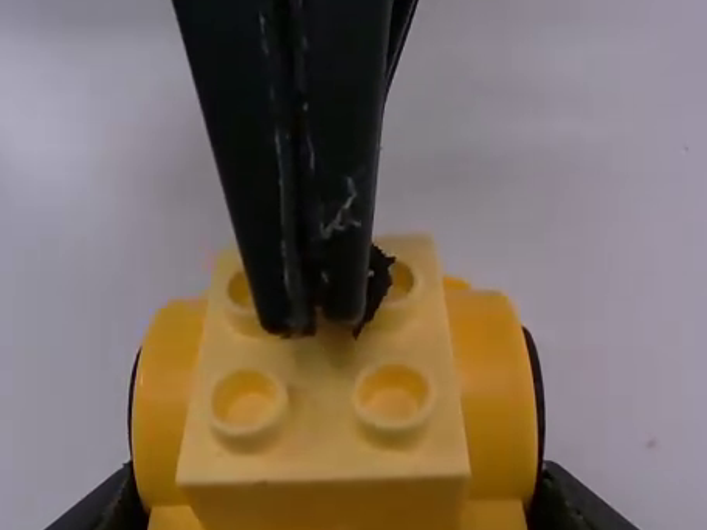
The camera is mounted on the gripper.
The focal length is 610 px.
Of the point at column 475, row 36 and the point at column 143, row 185, the one farther from the camera is the point at column 475, row 36.
A straight line from the point at column 664, row 30 to the point at column 524, row 180 would be 9.2 cm long.
Seen from the camera, the point at column 664, row 30 lies at a depth of 20.1 cm.
From the lens, the point at column 692, row 431 is about 11.0 cm away.
From where the picture was taken, the point at column 160, row 357 is about 8.7 cm away.
Relative to the camera, the point at column 524, row 180 is deeper than the point at column 441, row 318 by 7.9 cm.
